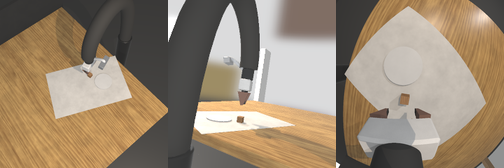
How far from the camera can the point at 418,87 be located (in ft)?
0.769

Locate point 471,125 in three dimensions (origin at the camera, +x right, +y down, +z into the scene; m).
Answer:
(0.221, 0.169, 0.295)

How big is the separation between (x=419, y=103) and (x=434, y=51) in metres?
0.149

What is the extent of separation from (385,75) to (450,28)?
0.771 feet

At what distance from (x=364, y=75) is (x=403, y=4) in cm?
25.0

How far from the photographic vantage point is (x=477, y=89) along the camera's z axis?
262mm

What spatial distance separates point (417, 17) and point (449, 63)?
16.2 cm

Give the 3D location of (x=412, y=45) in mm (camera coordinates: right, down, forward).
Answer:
(-18, -102, 211)

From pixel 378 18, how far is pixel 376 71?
0.163 m

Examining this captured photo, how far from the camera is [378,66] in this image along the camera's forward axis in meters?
0.210

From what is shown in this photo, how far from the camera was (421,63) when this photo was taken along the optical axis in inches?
8.63

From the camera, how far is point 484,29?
0.225 metres

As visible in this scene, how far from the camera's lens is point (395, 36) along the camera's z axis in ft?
0.656

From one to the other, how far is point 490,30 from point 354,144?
790 millimetres

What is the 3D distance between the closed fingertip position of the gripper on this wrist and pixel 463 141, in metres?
0.357

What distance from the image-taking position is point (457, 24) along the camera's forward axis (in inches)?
8.37

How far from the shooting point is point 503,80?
281 mm

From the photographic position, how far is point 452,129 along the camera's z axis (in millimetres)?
283

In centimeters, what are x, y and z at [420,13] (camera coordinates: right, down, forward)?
(1.0, -20.2, 19.5)
